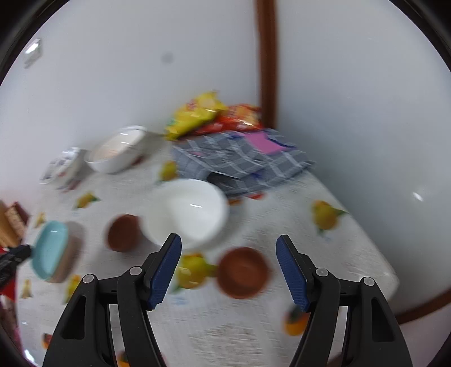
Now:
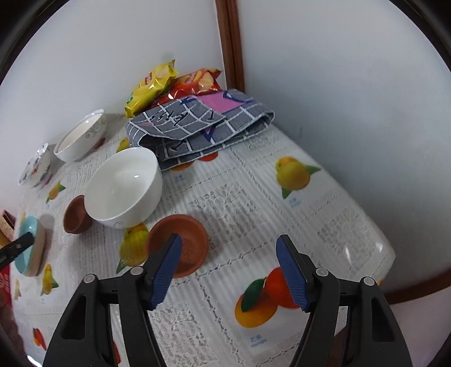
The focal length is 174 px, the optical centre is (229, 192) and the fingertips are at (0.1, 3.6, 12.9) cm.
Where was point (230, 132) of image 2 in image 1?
[274, 174]
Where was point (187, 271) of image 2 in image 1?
[247, 294]
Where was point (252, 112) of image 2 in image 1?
[295, 158]
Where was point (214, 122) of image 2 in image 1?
[262, 164]
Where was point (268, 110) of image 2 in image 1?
[309, 159]
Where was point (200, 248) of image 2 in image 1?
[259, 275]
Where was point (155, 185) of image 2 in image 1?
[220, 218]
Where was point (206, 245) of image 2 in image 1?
[265, 273]
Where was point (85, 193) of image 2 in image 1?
[138, 215]
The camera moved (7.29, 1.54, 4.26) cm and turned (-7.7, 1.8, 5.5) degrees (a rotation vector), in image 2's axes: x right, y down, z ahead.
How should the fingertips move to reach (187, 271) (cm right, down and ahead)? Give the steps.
In image 1: (247, 294)
Lens distortion: too large to triangulate
Estimated depth: about 15.0 cm
Right of the camera: about -4.0 cm
Down from the camera: about 7.5 cm
From the fingertips = (right, down, depth) - fingertips = (-4.0, 7.5, 15.0) - (0.1, 3.6, 12.9) = (-4.1, 3.9, 2.1) cm
Would the fingertips close on that exact spot? no
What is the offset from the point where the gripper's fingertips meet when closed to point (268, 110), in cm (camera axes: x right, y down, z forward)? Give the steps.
In image 1: (309, 159)
Lens distortion: too large to triangulate
Estimated depth: about 26.4 cm
Right of the camera: about 6.7 cm
Down from the camera: about -13.7 cm
From the fingertips = (right, down, depth) - fingertips = (6.7, -13.7, 26.4) - (0.1, 3.6, 12.9) = (6.6, -17.3, 13.5) cm
Would the fingertips close on that exact spot? no
